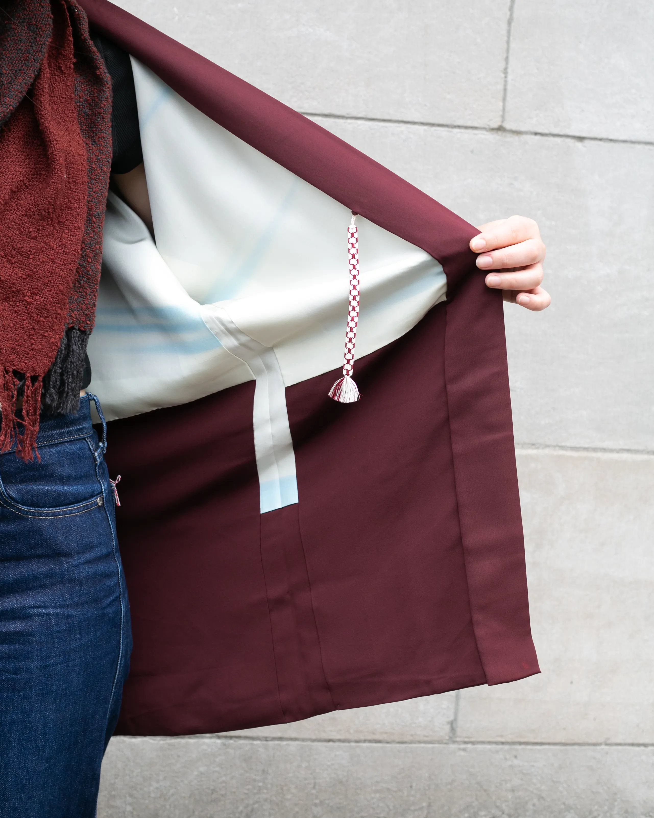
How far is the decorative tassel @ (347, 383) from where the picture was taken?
0.963 metres

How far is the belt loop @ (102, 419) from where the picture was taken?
0.944 metres

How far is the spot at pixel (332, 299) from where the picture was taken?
0.981 metres

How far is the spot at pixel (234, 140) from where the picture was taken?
0.986 metres

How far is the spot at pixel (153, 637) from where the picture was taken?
1.116 metres

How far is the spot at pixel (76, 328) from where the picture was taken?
0.871 metres

